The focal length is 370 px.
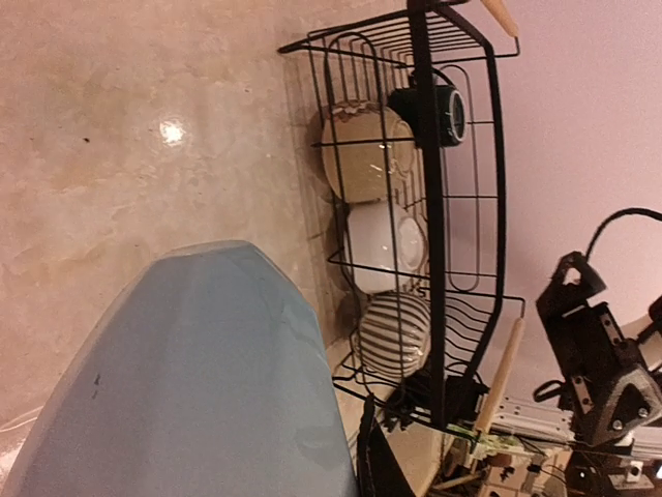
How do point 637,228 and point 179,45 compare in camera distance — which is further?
point 637,228

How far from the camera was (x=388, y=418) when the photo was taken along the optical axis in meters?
0.60

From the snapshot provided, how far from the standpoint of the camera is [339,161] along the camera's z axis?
0.35 meters

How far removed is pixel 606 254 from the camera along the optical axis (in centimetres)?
56.1

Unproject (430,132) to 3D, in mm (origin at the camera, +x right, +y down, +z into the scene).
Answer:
(72, -86, 251)

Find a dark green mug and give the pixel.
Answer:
[443,115]

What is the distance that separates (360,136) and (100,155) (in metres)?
0.23

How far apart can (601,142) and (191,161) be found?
0.66m

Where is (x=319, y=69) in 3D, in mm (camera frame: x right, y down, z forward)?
(-14, -197, 370)

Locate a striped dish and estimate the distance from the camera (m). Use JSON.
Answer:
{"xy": [396, 332], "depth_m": 0.372}

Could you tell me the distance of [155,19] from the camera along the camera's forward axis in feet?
0.69

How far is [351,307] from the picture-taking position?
467 mm

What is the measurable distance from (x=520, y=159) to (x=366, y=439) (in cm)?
67.6

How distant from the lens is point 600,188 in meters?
0.54

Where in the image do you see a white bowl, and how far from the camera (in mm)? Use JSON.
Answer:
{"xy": [386, 246], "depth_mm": 372}

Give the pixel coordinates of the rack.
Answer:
[497, 185]

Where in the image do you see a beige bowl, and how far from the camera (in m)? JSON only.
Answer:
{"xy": [361, 153], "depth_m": 0.339}

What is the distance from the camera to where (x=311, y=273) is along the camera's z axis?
39.5cm

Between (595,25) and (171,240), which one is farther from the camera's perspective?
(595,25)

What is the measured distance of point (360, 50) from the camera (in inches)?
17.13

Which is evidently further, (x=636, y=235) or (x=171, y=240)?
(x=636, y=235)

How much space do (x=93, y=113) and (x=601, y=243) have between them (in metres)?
0.77
